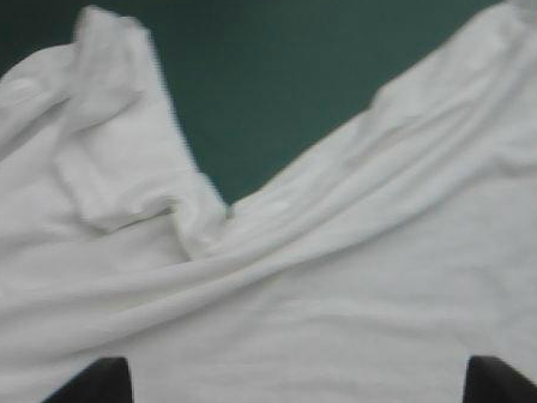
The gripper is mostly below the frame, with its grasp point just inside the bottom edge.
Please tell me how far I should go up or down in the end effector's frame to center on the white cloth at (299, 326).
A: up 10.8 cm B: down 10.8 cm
B

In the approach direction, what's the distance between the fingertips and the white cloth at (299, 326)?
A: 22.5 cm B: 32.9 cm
A

